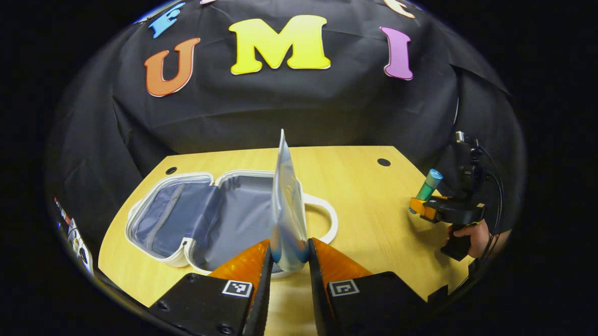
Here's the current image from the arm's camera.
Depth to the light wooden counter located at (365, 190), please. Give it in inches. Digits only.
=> 16.9
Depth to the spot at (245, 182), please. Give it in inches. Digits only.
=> 15.4
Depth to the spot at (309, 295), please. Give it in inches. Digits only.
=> 7.2
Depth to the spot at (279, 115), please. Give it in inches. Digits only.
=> 21.9
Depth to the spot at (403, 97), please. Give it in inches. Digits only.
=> 20.4
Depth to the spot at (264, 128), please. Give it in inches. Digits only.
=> 22.9
